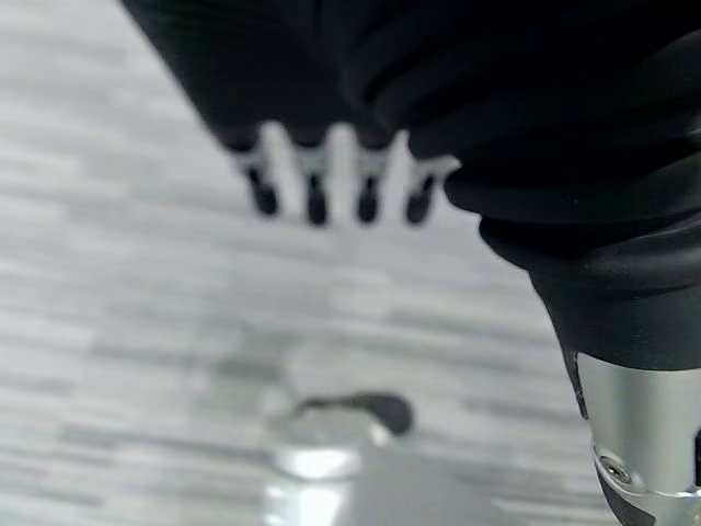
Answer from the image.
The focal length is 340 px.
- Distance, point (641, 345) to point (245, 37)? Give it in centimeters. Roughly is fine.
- Around 12 centimeters, point to point.
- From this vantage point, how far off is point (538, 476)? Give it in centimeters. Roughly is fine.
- Point (538, 476) sits about 54 centimeters away.
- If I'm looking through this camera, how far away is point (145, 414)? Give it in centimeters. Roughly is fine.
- About 53 centimeters from the camera.
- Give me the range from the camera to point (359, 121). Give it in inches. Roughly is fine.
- That's 4 inches.
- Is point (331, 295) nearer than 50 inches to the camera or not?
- yes
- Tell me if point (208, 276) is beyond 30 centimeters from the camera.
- yes
